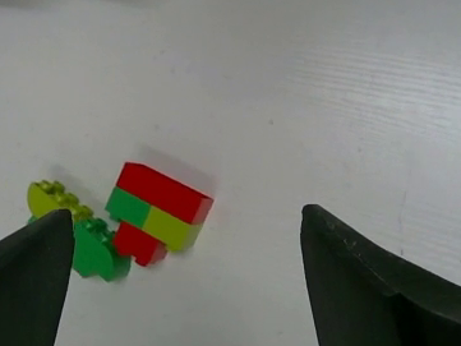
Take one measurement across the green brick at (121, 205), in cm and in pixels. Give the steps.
Physical size ~ 3.1 cm
Opposite edges: (108, 199), (146, 218)
Size in the image = sqrt((146 - 108)**2 + (218 - 199)**2) = 42 px
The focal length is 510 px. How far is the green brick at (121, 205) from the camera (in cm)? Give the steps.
Distance = focal length * physical size / size in the image = 510 * 3.1 / 42 = 37.6 cm
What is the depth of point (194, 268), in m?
0.372
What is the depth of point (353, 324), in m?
0.098
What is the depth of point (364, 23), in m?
0.352
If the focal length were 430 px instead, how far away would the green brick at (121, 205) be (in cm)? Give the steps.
Distance = focal length * physical size / size in the image = 430 * 3.1 / 42 = 31.7 cm
